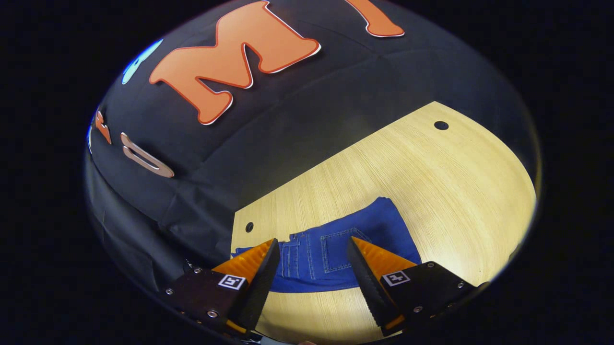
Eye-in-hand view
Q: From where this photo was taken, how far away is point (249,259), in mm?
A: 99 mm
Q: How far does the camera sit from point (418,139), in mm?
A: 431 mm
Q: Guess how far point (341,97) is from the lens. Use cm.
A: 37.5 cm
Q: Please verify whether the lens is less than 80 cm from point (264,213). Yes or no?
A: Yes
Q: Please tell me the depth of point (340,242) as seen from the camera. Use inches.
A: 14.1 in
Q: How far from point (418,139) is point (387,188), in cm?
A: 25.4 cm
